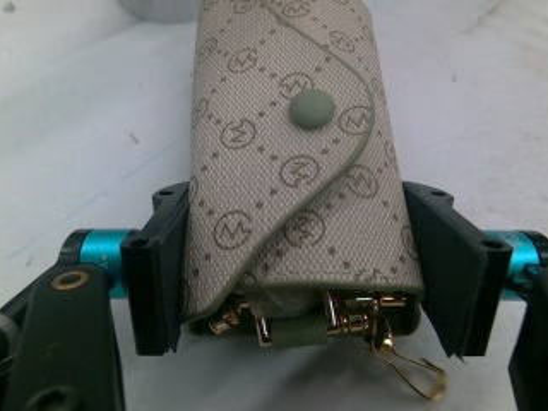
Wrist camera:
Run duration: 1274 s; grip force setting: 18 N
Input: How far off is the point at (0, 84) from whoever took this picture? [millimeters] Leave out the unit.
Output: 134
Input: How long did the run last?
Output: 1274 s
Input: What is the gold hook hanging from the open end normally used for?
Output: Holding keys
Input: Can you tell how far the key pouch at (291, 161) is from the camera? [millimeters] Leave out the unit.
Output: 77
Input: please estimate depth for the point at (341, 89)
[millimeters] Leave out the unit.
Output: 85
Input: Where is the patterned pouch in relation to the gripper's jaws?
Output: The patterned pouch is between the two black gripper jaws.
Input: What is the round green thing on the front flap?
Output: A snap button
